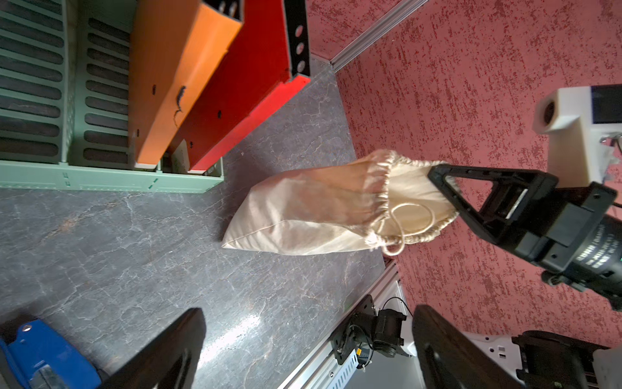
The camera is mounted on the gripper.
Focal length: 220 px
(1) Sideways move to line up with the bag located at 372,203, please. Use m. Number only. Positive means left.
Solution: -0.07
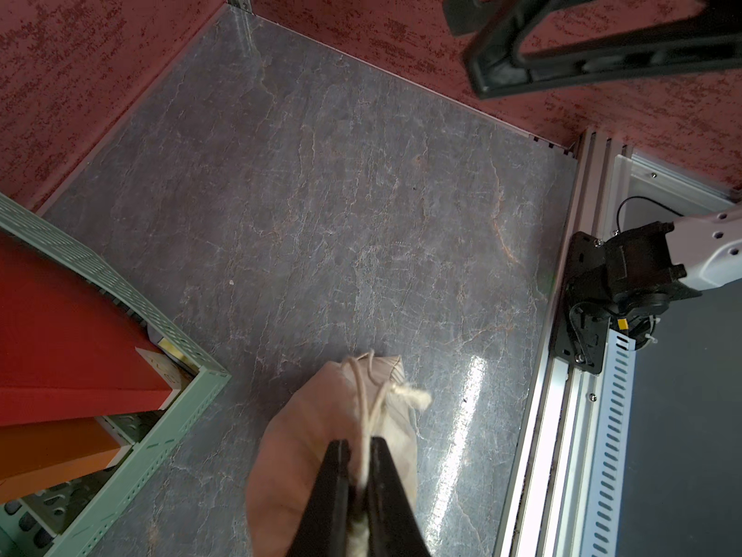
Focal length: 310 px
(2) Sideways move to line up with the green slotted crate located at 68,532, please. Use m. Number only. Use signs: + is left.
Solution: +0.24
